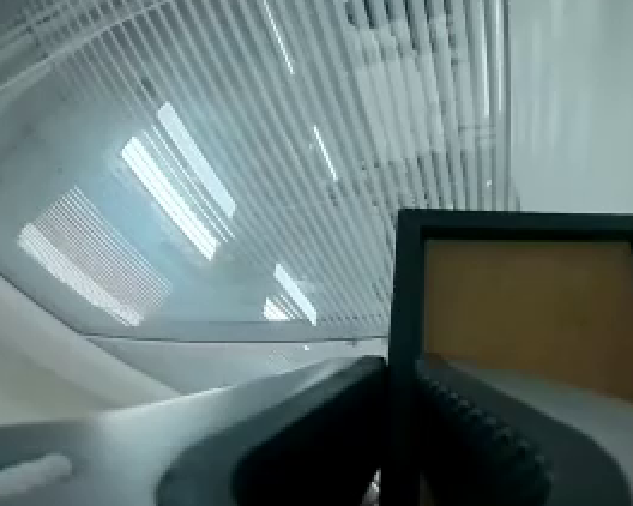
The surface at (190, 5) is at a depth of 15.8 inches.
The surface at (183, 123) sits 22.2 inches from the camera.
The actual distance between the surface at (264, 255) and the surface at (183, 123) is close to 14.0 inches.
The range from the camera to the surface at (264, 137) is 22.1 inches.
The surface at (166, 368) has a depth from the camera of 69.9 inches.
